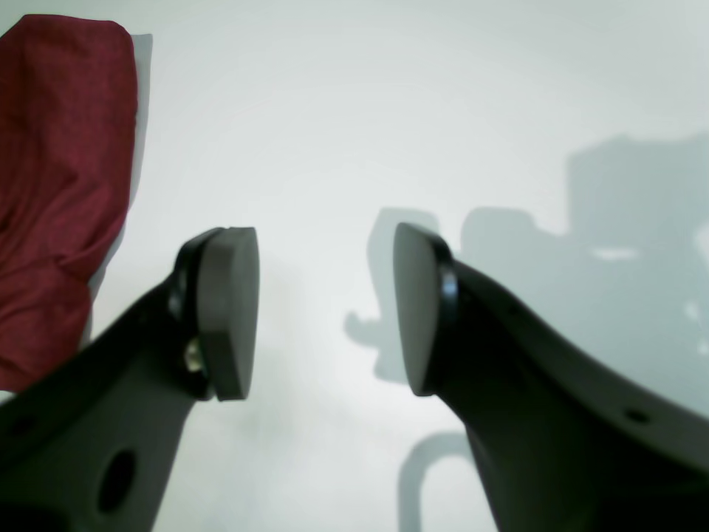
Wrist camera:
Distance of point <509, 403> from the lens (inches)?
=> 2.9 inches
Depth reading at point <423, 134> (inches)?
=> 10.1 inches
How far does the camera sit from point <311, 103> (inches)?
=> 10.8 inches
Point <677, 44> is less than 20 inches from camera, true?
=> yep
